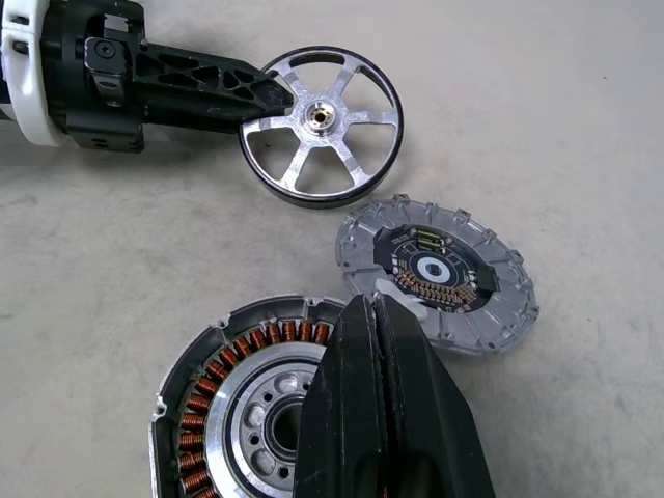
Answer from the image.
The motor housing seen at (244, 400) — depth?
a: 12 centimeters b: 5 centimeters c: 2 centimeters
a

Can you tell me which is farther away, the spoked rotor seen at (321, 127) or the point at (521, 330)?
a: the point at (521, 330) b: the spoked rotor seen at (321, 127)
b

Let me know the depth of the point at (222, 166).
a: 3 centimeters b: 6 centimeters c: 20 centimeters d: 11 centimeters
c

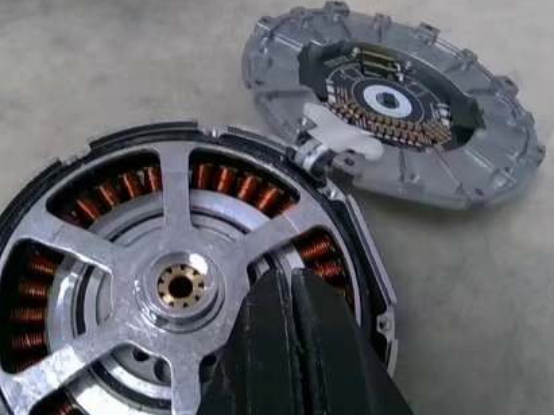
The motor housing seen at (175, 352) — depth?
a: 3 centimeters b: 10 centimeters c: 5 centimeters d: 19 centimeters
b

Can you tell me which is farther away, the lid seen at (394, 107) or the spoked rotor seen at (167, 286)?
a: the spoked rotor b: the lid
b

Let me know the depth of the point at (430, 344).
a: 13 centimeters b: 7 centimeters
a

